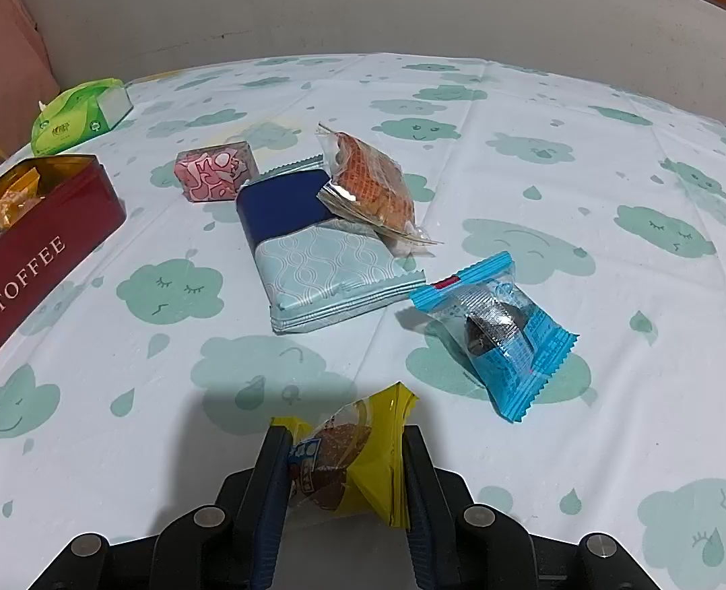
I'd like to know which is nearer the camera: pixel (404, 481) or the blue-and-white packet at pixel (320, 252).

pixel (404, 481)

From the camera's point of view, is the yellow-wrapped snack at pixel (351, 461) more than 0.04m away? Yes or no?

yes

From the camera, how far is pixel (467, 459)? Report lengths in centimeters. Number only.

12.3

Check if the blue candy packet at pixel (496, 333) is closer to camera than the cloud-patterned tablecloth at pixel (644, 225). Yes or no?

yes

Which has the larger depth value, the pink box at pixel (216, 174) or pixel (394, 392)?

pink box at pixel (216, 174)

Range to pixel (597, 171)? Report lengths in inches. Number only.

9.9

